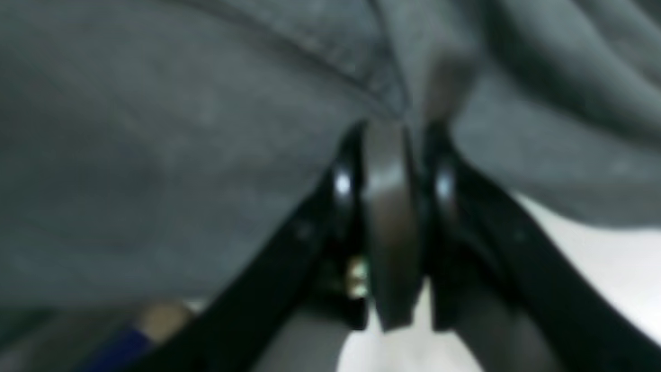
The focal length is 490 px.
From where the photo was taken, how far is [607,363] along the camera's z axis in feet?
0.17

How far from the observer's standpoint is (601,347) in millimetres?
54

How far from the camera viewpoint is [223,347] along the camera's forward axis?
0.202 ft

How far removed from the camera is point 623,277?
0.367 feet

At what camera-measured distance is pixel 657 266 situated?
109 millimetres

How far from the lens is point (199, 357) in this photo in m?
0.06

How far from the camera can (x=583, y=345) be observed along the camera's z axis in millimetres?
54
